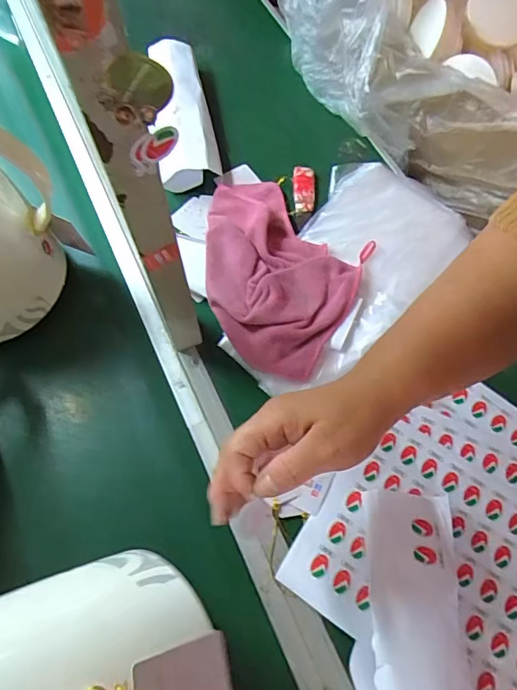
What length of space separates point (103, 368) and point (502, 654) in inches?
17.74

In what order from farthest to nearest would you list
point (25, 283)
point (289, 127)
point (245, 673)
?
point (289, 127) > point (25, 283) > point (245, 673)

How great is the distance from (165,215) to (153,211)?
0.011 metres

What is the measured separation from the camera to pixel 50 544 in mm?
445

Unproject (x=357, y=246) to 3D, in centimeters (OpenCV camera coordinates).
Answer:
(11.5, -11.4, 55.4)

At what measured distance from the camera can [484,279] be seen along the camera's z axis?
0.337 metres

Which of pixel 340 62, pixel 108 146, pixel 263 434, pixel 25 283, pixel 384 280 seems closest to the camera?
pixel 108 146

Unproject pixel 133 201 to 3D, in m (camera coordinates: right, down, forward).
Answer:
(-0.077, -0.089, 0.296)

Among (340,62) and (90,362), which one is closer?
(90,362)

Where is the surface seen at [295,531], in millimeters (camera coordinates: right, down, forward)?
(33, 168, 430)

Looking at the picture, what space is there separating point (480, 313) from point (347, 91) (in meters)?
0.406

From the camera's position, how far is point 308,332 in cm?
49.1

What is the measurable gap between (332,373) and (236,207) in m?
0.235

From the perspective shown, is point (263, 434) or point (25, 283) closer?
point (263, 434)

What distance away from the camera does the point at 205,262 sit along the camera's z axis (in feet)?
1.750

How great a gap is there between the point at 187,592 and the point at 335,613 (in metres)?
0.147

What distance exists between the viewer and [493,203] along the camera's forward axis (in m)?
0.596

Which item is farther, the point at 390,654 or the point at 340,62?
the point at 340,62

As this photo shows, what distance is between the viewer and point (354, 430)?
298mm

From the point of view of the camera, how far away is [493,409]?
48.3 centimetres

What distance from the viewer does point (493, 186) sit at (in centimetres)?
58.6

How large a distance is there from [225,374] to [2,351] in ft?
0.792

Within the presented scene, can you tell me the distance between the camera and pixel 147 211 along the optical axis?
310 millimetres
